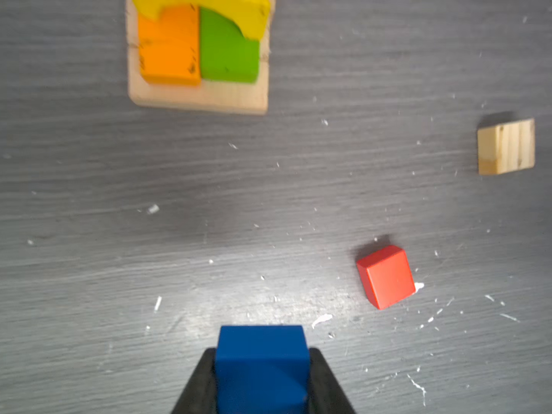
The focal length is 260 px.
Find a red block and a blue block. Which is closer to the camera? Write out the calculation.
Red block: at (384, 269), depth ~ 16.7 cm
Blue block: at (262, 355), depth ~ 7.5 cm
Depths: 7.5 < 16.7
Answer: blue block
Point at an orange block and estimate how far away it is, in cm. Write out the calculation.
Location: (170, 35)
Edge pixels: (138, 45), (198, 44)
Span in pixels = sqrt((198 - 138)**2 + (45 - 44)**2) = 60 px
True span ~ 2.8 cm
Distance = focal length * true span / span in pixels = 260 * 2.8 / 60 = 12.1 cm
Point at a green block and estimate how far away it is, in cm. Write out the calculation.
Location: (229, 53)
Edge pixels: (199, 44), (259, 46)
Span in pixels = sqrt((259 - 199)**2 + (46 - 44)**2) = 60 px
True span ~ 2.9 cm
Distance = focal length * true span / span in pixels = 260 * 2.9 / 60 = 12.6 cm
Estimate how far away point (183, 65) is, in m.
0.123
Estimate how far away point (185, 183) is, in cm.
15.7
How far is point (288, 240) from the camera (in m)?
0.170
